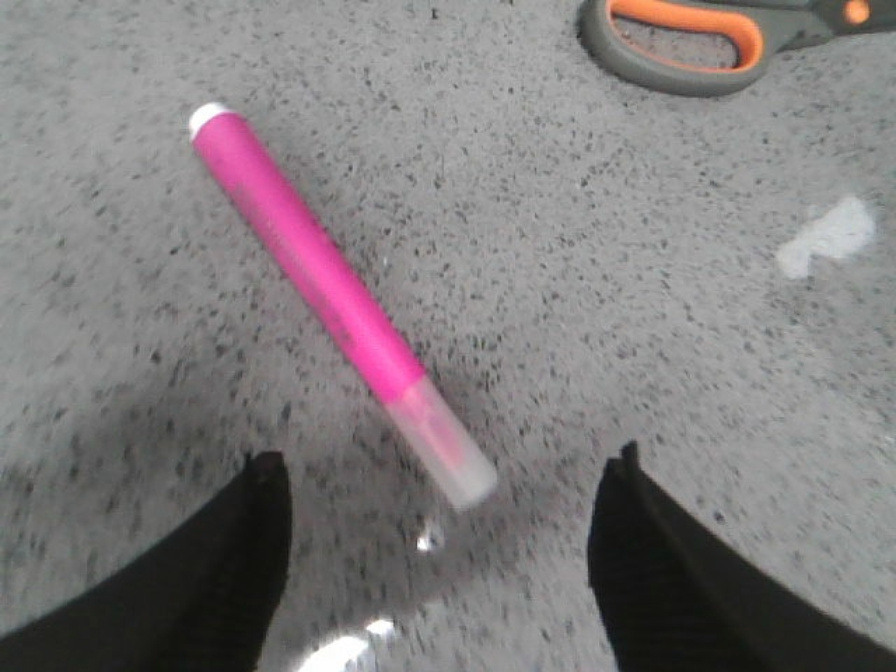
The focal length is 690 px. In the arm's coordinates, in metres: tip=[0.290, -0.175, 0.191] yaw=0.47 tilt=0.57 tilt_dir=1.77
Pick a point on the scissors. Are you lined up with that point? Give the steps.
Scissors: at (760, 28)
Spot straight below the gripper: (389, 478)
Error right in the image ~ 0.124 m
Error up in the image ~ 0.157 m
Image right, in the arm's axes = (cos(yaw), sin(yaw)) = (cos(0.47), sin(0.47)) = (0.892, 0.453)
Image up, in the arm's axes = (-sin(yaw), cos(yaw)) = (-0.453, 0.892)
Move = error right * image right + error up * image up = 0.124 * (0.892, 0.453) + 0.157 * (-0.453, 0.892) = (0.039, 0.196) m
Goal = tip + move = (0.290, -0.175) + (0.039, 0.196) = (0.329, 0.021) m
Distance to move = sqrt(0.039**2 + 0.196**2) = 0.200 m
Lined up (within 0.02 m)? 0.200 >= 0.02, so no
